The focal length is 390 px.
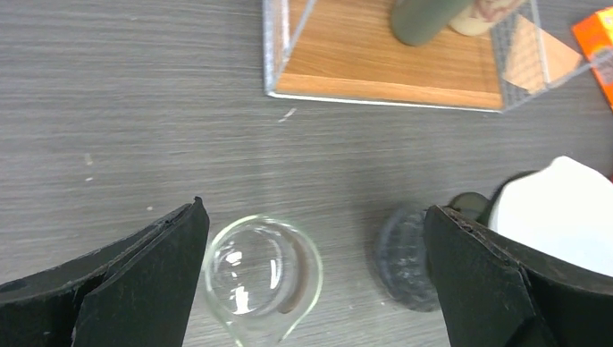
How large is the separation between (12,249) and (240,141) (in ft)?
0.67

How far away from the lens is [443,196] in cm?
43.4

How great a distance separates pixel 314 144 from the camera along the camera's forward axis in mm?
405

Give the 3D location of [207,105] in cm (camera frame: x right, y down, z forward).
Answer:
(-9.6, -6.6, 38.3)

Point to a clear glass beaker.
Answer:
(260, 272)

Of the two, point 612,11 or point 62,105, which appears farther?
point 612,11

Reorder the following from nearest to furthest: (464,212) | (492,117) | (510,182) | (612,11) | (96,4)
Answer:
(510,182)
(464,212)
(96,4)
(492,117)
(612,11)

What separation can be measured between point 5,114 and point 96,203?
0.10 metres

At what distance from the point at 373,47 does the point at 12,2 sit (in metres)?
0.35

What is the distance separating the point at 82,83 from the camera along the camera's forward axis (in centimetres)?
35.6

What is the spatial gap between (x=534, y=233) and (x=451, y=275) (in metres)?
0.14

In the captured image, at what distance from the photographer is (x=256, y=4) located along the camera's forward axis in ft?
1.38

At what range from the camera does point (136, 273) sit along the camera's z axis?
0.09 m

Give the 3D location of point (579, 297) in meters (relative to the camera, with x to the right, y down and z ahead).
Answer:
(0.044, 0.020, 0.059)

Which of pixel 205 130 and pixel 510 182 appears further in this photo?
pixel 205 130

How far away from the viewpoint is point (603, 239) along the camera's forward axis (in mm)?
236

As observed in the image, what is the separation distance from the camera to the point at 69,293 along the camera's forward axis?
0.229 feet

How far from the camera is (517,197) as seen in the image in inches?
8.81
